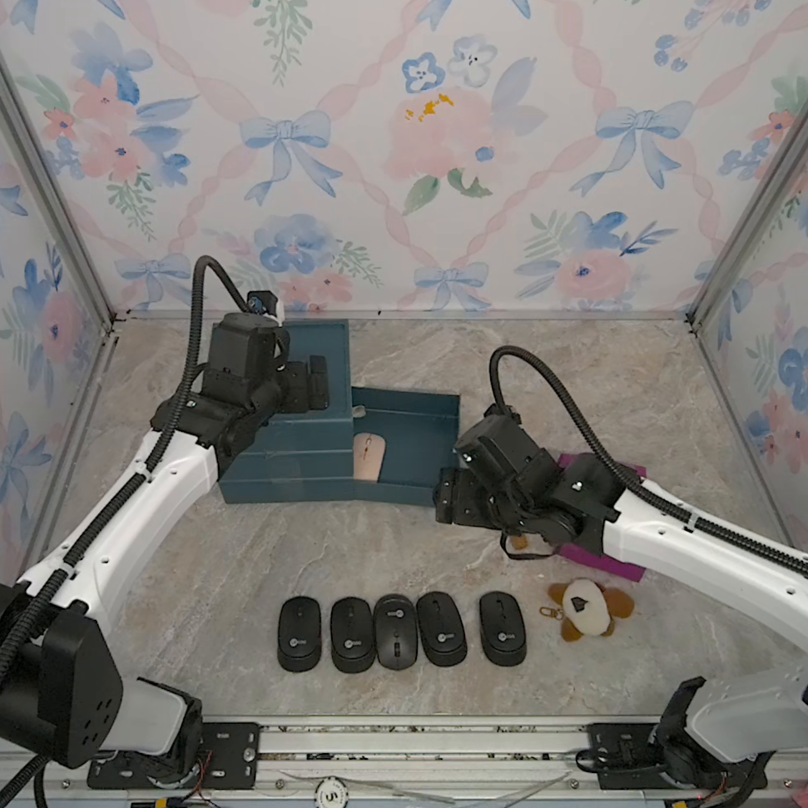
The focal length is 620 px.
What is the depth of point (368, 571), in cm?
91.0
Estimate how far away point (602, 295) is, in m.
1.250
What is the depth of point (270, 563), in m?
0.920
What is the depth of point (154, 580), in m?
0.903
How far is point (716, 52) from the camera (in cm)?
88.8
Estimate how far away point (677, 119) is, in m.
0.961
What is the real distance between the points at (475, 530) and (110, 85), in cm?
86.4
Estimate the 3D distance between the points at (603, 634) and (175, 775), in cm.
56.6
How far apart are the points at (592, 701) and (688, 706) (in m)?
0.162
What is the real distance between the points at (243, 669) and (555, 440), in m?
0.607
